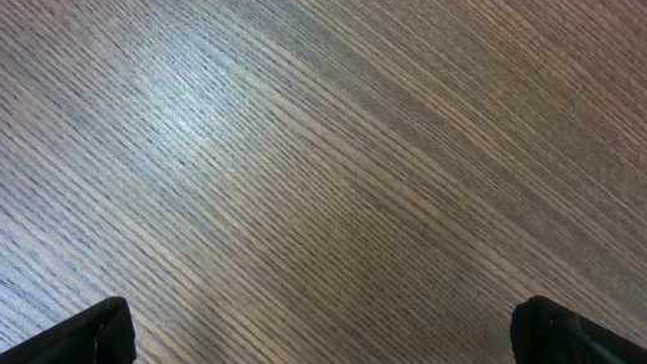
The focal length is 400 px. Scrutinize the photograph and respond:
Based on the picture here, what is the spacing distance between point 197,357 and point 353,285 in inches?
2.44

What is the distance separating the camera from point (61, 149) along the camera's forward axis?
0.477ft

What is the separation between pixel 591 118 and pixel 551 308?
116mm

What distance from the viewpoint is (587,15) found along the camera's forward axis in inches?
6.62

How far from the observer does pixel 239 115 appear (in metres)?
0.152

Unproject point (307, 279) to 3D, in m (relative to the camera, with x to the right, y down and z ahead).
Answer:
(-0.006, 0.036, 0.151)

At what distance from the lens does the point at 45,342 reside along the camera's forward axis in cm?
7.1

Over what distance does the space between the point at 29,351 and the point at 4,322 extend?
0.317ft

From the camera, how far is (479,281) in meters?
0.158

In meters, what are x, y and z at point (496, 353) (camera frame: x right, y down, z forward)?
(0.068, 0.068, 0.157)

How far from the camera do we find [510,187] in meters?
0.161

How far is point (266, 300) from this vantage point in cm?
14.9

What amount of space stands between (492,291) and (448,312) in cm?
2.0

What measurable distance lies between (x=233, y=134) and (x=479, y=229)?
0.338 ft

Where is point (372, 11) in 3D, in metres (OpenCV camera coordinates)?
(0.020, -0.068, 0.159)

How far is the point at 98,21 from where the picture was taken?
0.489 feet

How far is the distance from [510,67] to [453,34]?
0.091ft

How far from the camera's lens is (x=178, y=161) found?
14.9cm
